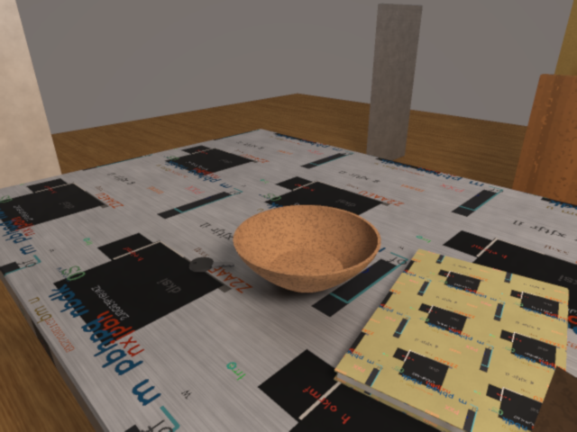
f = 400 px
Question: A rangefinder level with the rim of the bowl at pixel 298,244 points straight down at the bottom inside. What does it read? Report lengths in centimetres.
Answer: 4

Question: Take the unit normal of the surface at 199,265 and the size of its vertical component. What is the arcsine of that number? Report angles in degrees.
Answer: 88

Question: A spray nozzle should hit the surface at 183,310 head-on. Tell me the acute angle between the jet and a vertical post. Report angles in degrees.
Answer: 0

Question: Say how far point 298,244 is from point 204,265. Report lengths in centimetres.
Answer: 10

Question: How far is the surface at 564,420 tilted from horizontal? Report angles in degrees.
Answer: 90

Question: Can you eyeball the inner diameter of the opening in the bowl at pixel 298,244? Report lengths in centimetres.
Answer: 13

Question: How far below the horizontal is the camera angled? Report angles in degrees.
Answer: 26

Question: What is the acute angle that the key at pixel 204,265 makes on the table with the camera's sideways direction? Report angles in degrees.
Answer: 3

